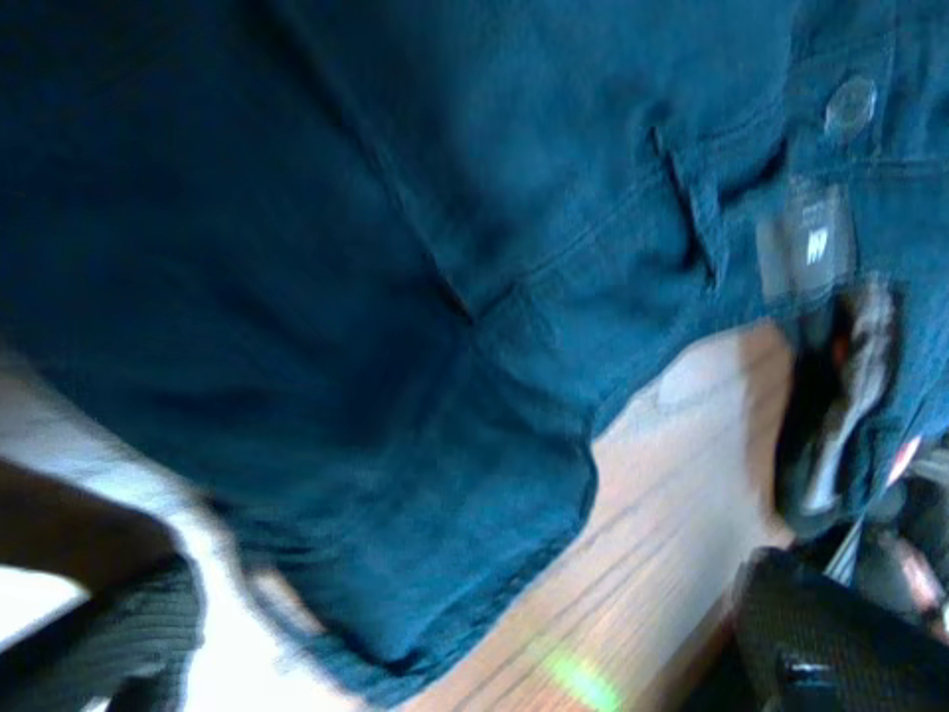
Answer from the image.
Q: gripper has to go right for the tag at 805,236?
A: Yes
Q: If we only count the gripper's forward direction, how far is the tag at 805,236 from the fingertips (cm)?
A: Close to 13.2 centimetres.
